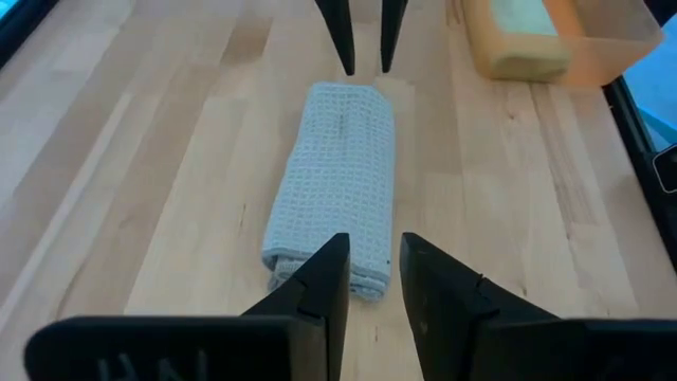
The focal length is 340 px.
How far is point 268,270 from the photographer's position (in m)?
0.289

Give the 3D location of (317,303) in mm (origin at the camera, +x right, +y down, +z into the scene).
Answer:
(-5, 21, 65)

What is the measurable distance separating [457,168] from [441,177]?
0.83 inches

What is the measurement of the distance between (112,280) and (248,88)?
237mm

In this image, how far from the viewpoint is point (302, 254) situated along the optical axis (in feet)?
0.866

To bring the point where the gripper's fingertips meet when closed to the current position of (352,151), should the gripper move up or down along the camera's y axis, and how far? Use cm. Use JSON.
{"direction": "up", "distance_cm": 5.9}

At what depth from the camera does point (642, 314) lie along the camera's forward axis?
0.287 m

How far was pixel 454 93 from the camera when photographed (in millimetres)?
401

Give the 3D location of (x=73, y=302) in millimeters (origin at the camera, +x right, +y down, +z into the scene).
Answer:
(-213, 86, 270)

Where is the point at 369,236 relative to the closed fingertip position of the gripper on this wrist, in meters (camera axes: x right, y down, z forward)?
(0.013, 0.016, 0.172)

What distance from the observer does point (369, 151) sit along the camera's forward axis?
12.68 inches

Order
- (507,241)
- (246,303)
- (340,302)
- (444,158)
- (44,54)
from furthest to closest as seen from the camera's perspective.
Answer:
(44,54) → (444,158) → (507,241) → (246,303) → (340,302)

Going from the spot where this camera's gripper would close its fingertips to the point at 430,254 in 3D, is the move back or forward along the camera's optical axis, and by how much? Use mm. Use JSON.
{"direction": "back", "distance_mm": 22}

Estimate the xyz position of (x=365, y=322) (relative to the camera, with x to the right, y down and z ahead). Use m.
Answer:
(0.019, 0.102, 0.273)

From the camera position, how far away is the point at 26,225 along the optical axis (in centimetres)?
29.8

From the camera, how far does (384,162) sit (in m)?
0.322

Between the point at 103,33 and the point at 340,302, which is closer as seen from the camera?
the point at 340,302

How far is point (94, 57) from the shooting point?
0.404m

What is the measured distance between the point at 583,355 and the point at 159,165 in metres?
0.365

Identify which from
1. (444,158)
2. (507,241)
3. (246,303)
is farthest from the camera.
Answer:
(444,158)

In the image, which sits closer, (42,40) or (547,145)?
(547,145)

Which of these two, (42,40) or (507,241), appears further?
(42,40)

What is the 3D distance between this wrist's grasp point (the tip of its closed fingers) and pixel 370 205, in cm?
18.8

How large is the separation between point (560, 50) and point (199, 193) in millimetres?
409

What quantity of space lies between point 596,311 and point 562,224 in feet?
0.261

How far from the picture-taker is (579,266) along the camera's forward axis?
30.5 centimetres

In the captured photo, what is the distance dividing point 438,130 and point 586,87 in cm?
21.1
